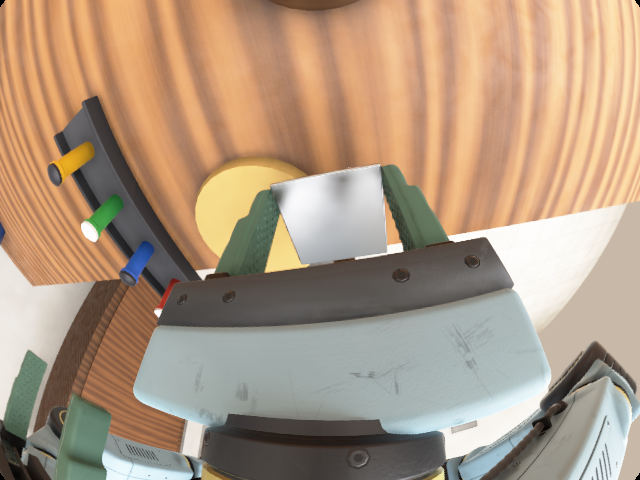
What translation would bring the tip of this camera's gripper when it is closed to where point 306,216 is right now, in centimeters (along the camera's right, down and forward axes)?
(-1.4, 1.6, 1.1)

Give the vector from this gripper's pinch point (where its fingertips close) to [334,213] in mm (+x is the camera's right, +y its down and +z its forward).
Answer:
(5, 14, 8)

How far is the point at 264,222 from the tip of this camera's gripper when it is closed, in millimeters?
46

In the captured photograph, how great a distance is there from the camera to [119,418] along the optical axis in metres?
0.87

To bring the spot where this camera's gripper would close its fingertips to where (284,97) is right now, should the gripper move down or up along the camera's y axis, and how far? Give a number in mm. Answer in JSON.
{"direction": "up", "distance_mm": 79}

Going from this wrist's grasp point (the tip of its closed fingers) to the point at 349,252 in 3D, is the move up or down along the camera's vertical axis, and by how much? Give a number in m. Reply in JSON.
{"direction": "down", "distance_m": 0.041}

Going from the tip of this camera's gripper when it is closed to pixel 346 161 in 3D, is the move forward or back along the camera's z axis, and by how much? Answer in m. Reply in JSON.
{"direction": "forward", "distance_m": 0.048}

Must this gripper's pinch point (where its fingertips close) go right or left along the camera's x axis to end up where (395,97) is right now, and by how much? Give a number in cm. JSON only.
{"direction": "right", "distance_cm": 5.4}

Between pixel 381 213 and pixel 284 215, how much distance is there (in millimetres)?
66

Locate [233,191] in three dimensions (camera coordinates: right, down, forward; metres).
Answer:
(-0.078, -0.044, 0.202)

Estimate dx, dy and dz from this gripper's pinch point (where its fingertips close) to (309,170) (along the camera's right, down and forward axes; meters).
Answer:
(-0.014, -0.029, 0.054)

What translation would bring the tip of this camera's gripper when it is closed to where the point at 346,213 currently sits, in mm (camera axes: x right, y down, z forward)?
(13, 14, 8)

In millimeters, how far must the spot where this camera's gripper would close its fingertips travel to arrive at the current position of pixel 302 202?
18

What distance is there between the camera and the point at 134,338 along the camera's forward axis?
50.23 inches

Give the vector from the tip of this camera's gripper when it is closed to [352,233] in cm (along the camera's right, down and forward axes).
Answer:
(1.8, 2.7, 1.9)

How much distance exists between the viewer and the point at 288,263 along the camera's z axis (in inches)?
10.30

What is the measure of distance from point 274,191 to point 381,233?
0.08 meters

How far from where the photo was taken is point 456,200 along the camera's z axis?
8.54 inches

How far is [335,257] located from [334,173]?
0.232 ft

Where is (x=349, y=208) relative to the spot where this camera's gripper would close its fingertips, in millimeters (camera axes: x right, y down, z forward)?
(14, 11, 5)
